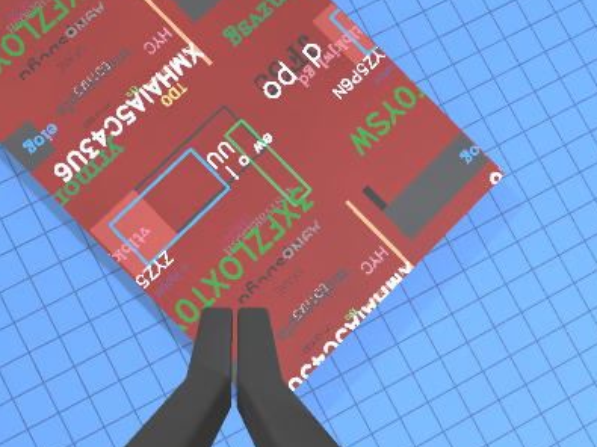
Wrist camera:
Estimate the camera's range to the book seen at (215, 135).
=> 237 mm
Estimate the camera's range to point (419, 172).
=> 247 mm
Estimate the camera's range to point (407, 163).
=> 247 mm
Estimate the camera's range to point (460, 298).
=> 255 mm
